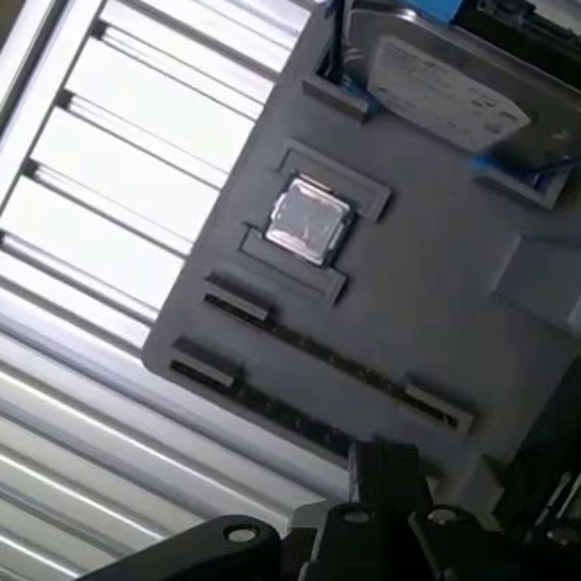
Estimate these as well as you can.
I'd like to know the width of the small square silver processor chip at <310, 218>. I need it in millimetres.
36 millimetres
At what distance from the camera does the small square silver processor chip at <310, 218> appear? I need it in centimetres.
33.8 centimetres
